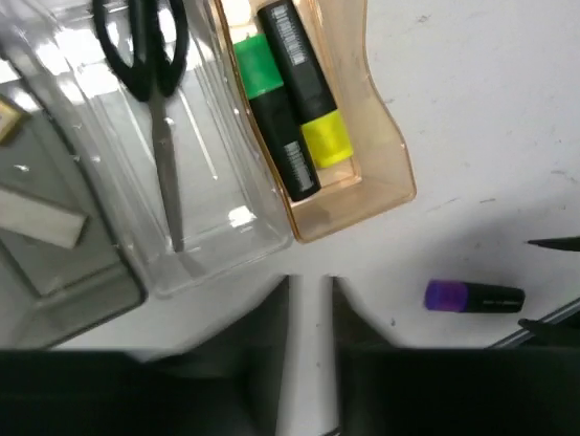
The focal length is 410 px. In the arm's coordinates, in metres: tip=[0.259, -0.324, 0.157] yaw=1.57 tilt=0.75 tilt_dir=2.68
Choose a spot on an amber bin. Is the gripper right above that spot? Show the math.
Amber bin: at (371, 182)
Going straight down, the gripper lands at: (236, 217)
Gap right in the picture ≈ 0.096 m
Gap up in the picture ≈ 0.022 m
Picture right, in the arm's axes = (cos(yaw), sin(yaw)) = (cos(1.57), sin(1.57)) = (0.001, 1.000)
Picture up, in the arm's axes = (-sin(yaw), cos(yaw)) = (-1.000, 0.001)
Move = gap right × picture right + gap up × picture up = 0.096 × (0.001, 1.000) + 0.022 × (-1.000, 0.001) = (-0.022, 0.096) m
New position = tip + move = (0.259, -0.324) + (-0.022, 0.096) = (0.237, -0.228) m
Length of the move = √((-0.022)² + 0.096²) = 0.098 m
Lined up (within 0.02 m)? 0.098 ≥ 0.02, so no
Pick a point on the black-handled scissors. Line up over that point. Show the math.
Black-handled scissors: at (152, 78)
Going straight down, the gripper lands at: (236, 217)
Gap right in the picture ≈ -0.046 m
Gap up in the picture ≈ 0.084 m
Picture right, in the arm's axes = (cos(yaw), sin(yaw)) = (cos(1.57), sin(1.57)) = (0.001, 1.000)
Picture up, in the arm's axes = (-sin(yaw), cos(yaw)) = (-1.000, 0.001)
Move = gap right × picture right + gap up × picture up = -0.046 × (0.001, 1.000) + 0.084 × (-1.000, 0.001) = (-0.084, -0.046) m
New position = tip + move = (0.259, -0.324) + (-0.084, -0.046) = (0.175, -0.370) m
Length of the move = √((-0.084)² + (-0.046)²) = 0.096 m
Lined up before the move (within 0.02 m)? 0.096 ≥ 0.02, so no
